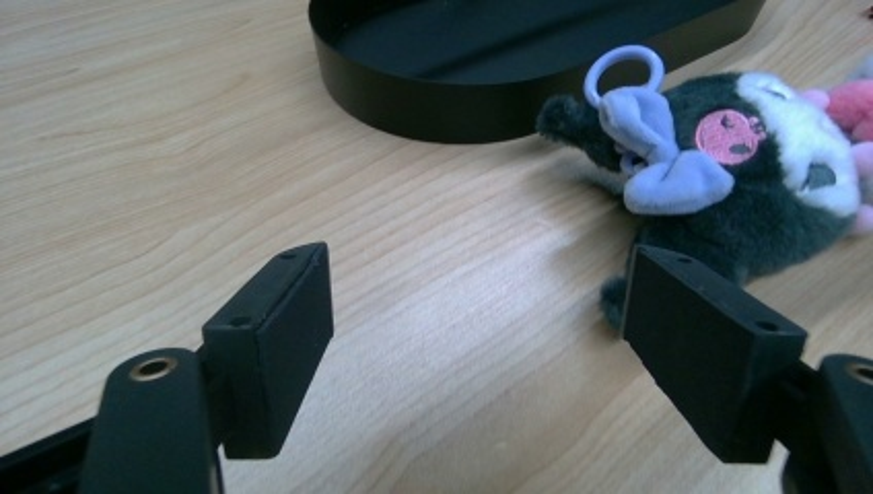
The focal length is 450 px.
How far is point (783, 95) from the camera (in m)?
0.143
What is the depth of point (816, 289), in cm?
15.6
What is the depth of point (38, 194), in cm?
18.5
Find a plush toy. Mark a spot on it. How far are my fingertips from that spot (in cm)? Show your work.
Where the fingertips would meet: pixel (474, 277), depth ≈ 11.4 cm
Plush toy: pixel (736, 175), depth ≈ 13.1 cm
Forward = object depth - fingertip depth = 13.1 - 11.4 = 1.7 cm
Right of the fingertips ≈ 7.9 cm
Down from the fingertips ≈ -2.9 cm
Total distance = √(forward² + right² + down²) = √(1.7² + 7.9² + (-2.9)²) = 8.6 cm
